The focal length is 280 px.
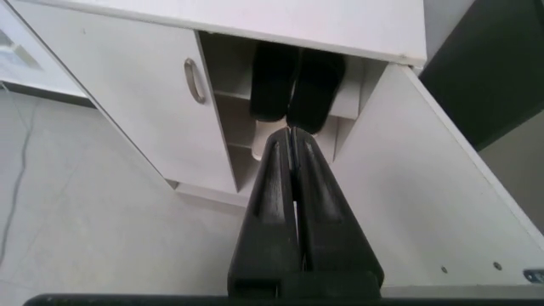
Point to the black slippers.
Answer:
[296, 81]

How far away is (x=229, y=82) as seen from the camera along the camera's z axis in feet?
1.91

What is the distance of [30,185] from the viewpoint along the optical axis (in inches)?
41.73

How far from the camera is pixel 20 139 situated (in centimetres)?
113.0

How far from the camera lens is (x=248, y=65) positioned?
0.60 metres

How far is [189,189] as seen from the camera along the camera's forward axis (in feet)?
3.30

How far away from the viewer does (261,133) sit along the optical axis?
72.4cm

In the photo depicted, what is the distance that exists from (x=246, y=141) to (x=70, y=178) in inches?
31.45

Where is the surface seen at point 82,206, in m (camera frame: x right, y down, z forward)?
(-0.687, 0.200, 1.010)

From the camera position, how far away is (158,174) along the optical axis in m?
1.04

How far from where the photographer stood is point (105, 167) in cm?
107.2

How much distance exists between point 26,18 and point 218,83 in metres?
0.32

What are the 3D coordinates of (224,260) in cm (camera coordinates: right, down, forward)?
(-14.8, 35.8, 90.8)
